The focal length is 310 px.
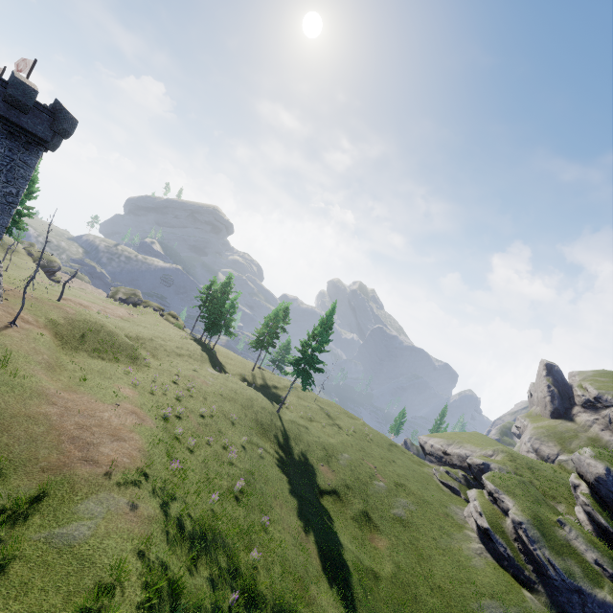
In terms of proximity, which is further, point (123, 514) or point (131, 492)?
point (131, 492)

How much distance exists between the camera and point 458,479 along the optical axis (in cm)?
4197

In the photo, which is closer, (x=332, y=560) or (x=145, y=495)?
(x=145, y=495)

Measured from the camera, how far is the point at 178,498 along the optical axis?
15.1m

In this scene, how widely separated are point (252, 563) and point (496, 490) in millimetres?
29217

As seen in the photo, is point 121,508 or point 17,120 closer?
point 121,508

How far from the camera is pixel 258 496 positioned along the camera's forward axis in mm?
21828

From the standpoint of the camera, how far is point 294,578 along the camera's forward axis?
17.4 meters

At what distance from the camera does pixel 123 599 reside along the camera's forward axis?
359 inches

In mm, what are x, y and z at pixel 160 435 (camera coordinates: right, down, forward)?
(-9196, 8111, 19297)

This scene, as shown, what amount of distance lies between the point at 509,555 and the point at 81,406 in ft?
121

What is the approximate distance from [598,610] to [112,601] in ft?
115

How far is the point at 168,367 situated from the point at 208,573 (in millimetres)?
22534

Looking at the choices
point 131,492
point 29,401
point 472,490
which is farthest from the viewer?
point 472,490

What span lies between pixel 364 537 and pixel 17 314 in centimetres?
3210

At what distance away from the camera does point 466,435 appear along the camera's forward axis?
5281cm

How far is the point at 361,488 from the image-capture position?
32.1 m

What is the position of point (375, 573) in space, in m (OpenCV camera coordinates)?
(5.23, 20.07, 23.06)

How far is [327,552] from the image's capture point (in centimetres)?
2156

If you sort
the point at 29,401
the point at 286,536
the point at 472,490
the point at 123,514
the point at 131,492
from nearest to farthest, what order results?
the point at 123,514 → the point at 131,492 → the point at 29,401 → the point at 286,536 → the point at 472,490

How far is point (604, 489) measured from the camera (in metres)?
29.1

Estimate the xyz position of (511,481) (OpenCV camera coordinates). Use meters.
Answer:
(22.85, 19.44, 34.09)

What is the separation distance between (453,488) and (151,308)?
2387 inches
